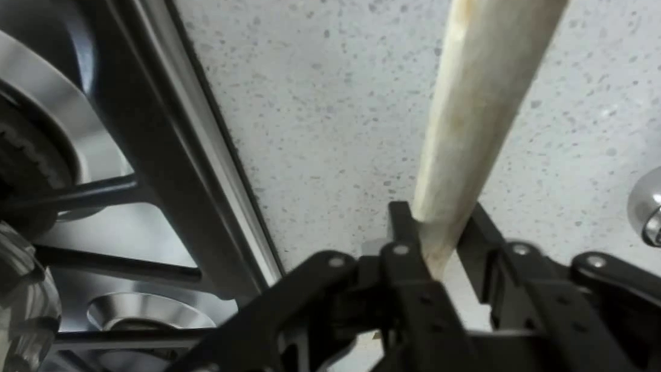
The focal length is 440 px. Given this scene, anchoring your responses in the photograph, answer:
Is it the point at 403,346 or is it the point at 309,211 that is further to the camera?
the point at 309,211

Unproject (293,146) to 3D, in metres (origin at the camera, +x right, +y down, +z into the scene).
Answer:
(-0.018, -0.019, 0.214)

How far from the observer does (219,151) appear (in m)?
0.204

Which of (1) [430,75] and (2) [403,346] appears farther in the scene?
(1) [430,75]

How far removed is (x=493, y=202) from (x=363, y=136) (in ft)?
0.279

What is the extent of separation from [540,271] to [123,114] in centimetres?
14.3

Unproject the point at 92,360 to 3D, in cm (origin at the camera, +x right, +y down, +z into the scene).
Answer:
(-18.8, 13.9, 36.3)

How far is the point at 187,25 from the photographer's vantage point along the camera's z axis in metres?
0.172

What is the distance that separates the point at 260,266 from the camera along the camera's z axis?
0.879ft

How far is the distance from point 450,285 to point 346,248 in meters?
0.084

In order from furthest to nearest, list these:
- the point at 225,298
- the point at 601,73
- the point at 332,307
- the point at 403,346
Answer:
1. the point at 225,298
2. the point at 601,73
3. the point at 332,307
4. the point at 403,346

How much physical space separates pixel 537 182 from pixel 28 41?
244 mm

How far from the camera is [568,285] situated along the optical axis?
0.326ft

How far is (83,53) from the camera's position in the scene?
0.145m

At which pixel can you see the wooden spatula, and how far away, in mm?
(474, 101), 99 mm

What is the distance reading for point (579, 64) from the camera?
0.567 feet

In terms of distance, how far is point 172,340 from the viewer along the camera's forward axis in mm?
276

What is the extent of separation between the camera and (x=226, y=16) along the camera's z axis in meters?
0.167
